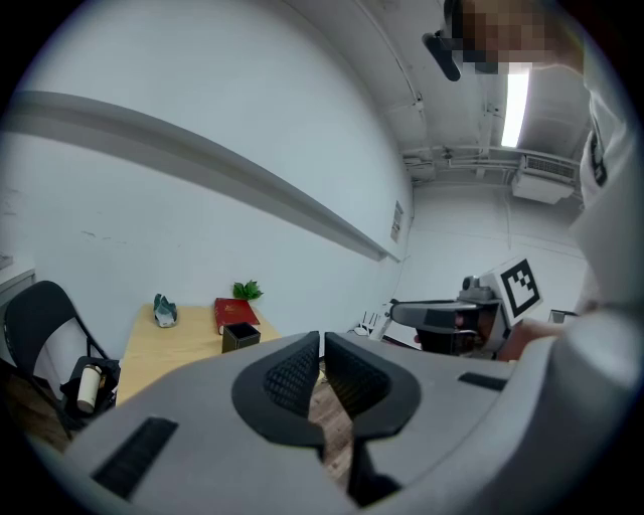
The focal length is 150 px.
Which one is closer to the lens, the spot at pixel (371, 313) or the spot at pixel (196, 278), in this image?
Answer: The spot at pixel (196, 278), it seems.
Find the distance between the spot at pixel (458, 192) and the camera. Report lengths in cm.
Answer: 214 cm from the camera.
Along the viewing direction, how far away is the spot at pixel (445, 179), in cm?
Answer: Its depth is about 224 cm.
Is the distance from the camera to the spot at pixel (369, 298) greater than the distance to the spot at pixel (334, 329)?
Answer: Yes.
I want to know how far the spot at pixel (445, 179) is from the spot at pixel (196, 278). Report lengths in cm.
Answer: Around 374 cm, point to point.
